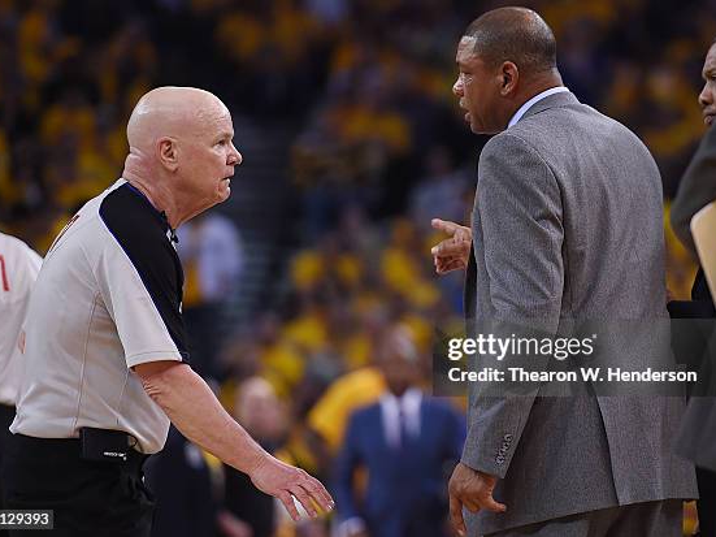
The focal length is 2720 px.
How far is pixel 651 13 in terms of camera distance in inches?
1135

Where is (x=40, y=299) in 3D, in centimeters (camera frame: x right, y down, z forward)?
(-94, 9, 809)

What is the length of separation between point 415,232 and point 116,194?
17896 mm

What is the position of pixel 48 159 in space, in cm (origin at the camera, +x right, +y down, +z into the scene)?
(-289, -102, 2546)

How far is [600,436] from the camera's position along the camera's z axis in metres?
7.54

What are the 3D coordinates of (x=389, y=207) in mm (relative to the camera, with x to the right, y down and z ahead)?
(326, -638, 28437)

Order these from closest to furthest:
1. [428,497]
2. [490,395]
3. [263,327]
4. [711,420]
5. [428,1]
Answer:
1. [711,420]
2. [490,395]
3. [428,497]
4. [263,327]
5. [428,1]

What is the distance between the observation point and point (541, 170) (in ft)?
24.4

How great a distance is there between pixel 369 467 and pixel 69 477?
31.5ft

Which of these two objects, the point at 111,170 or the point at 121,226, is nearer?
the point at 121,226

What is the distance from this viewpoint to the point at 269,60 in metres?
31.2

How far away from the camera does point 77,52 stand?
2821 cm

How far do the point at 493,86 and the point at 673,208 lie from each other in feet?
5.37

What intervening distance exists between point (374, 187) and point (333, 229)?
81 centimetres

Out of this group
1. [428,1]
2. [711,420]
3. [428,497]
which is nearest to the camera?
[711,420]

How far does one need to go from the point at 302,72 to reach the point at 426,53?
5.46 ft

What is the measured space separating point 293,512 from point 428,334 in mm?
15292

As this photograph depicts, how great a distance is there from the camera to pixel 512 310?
7.33m

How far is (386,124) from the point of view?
28.9m

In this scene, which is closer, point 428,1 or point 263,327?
point 263,327

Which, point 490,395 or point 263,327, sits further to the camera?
point 263,327

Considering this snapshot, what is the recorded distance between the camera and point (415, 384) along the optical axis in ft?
58.3

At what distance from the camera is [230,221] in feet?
95.5
